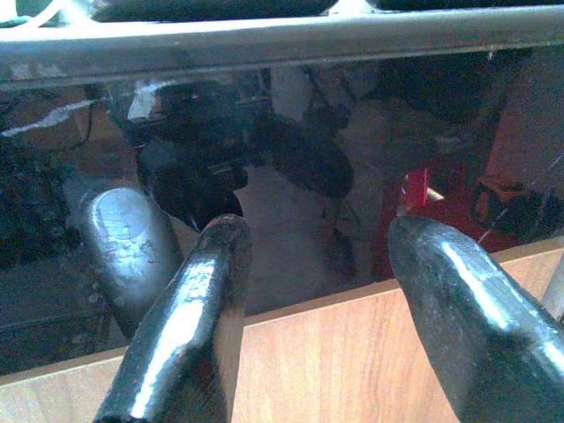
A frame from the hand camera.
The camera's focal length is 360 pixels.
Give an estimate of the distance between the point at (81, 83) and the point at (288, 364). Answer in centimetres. 16.6 cm
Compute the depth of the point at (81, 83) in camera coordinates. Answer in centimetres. 9.3 cm
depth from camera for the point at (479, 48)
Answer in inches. 4.7 in
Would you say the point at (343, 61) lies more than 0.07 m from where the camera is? Yes
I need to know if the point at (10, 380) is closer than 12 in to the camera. Yes
